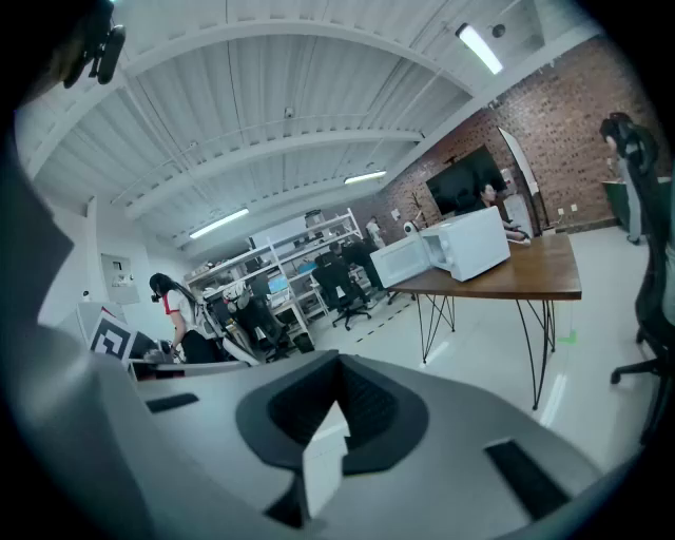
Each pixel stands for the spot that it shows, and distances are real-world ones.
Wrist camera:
[INFO] straight-line distance point column 322, row 334 to point column 275, row 389: 2.6 m
[INFO] farther of point column 322, row 334 and point column 302, row 205: point column 302, row 205
[INFO] straight-line distance point column 203, row 271 to point column 302, row 205: 2.7 m
[INFO] camera-to-point column 203, row 271 distance: 2.5 m
[INFO] point column 278, row 181 vs point column 275, row 389 farther: point column 278, row 181
[INFO] distance camera to point column 214, row 184: 2.0 m
[INFO] point column 443, row 184 range from camera: 2.3 m
[INFO] point column 278, row 181 to point column 443, row 184 dist: 3.1 m
